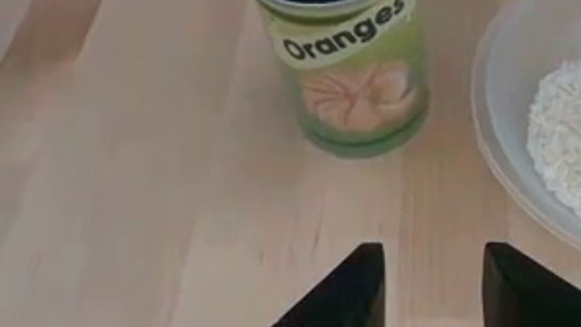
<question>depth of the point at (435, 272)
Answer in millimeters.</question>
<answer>257 millimeters.</answer>
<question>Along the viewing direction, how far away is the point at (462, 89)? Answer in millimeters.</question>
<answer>303 millimeters.</answer>
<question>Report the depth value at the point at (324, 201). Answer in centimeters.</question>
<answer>28.7 centimeters.</answer>
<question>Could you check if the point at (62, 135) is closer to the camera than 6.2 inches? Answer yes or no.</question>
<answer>No.</answer>
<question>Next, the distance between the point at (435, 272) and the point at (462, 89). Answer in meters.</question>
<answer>0.098 meters.</answer>
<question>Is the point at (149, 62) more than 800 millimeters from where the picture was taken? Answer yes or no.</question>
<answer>No.</answer>
